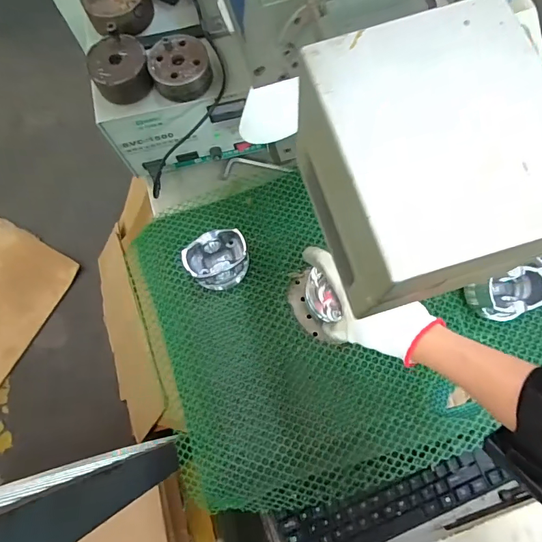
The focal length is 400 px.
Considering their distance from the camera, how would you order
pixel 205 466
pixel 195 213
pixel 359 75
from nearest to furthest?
pixel 359 75 → pixel 205 466 → pixel 195 213

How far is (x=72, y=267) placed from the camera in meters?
1.39

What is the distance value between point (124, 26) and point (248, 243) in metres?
0.31

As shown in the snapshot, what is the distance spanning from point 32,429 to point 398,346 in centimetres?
130.3

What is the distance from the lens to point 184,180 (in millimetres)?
633

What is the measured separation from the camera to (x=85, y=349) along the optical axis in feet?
4.51

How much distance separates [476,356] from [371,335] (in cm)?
10.4

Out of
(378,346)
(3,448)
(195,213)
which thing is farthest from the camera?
(3,448)

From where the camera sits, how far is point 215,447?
19.90 inches

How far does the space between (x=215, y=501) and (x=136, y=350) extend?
2.658 ft

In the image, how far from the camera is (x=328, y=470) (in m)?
0.49

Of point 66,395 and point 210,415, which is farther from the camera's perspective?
point 66,395

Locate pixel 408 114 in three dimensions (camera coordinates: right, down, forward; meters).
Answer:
(0.059, -0.067, 0.173)

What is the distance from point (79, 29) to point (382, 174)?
64.2cm

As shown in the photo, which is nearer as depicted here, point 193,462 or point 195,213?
point 193,462

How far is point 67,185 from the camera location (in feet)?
4.69

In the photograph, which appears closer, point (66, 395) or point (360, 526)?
point (360, 526)

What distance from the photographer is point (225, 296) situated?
55.7 centimetres

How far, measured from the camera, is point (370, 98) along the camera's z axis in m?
0.17

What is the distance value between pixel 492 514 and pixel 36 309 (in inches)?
53.52

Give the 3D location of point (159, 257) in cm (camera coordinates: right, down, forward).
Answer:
(-16.0, -1.9, 58.2)

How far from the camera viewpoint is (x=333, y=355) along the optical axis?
0.52 meters

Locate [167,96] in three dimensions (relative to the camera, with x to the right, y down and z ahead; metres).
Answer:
(-0.124, -0.209, 0.485)
